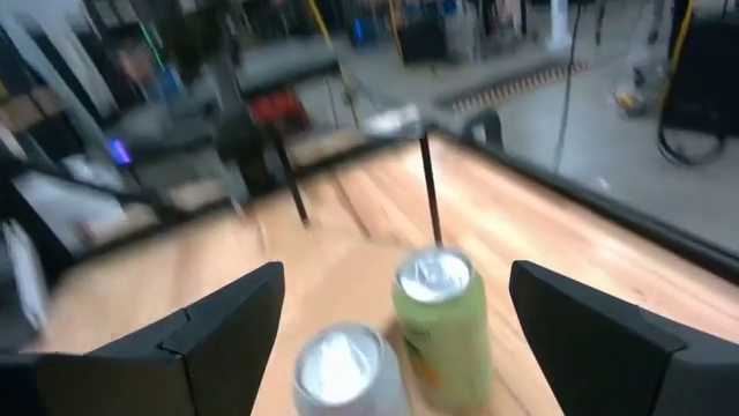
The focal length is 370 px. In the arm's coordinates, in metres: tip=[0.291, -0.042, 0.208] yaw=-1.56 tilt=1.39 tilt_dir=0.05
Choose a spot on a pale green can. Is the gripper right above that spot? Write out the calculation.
Pale green can: pixel (439, 312)
Spot straight below the gripper: below the picture
Offset right in the picture: about 0.011 m
Offset up in the picture: about 0.086 m
Picture right, in the arm's axes = (cos(yaw), sin(yaw)) = (cos(-1.56), sin(-1.56)) = (0.011, -1.000)
Picture up, in the arm's axes = (-sin(yaw), cos(yaw)) = (1.000, 0.011)
Move = offset right * picture right + offset up * picture up = 0.011 * (0.011, -1.000) + 0.086 * (1.000, 0.011) = (0.086, -0.010) m
Goal = tip + move = (0.291, -0.042) + (0.086, -0.010) = (0.377, -0.052) m
Distance to move = sqrt(0.086^2 + (-0.010)^2) = 0.087 m
Lined up (within 0.02 m)? 0.087 >= 0.02, so no
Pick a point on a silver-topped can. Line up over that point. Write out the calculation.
Silver-topped can: pixel (336, 369)
Spot straight below the gripper: below the picture
Offset right in the picture: about -0.051 m
Offset up in the picture: about 0.048 m
Picture right, in the arm's axes = (cos(yaw), sin(yaw)) = (cos(-1.56), sin(-1.56)) = (0.011, -1.000)
Picture up, in the arm's axes = (-sin(yaw), cos(yaw)) = (1.000, 0.011)
Move = offset right * picture right + offset up * picture up = -0.051 * (0.011, -1.000) + 0.048 * (1.000, 0.011) = (0.047, 0.052) m
Goal = tip + move = (0.291, -0.042) + (0.047, 0.052) = (0.338, 0.010) m
Distance to move = sqrt(0.047^2 + 0.052^2) = 0.070 m
Already lined up (within 0.02 m)? 0.070 >= 0.02, so no
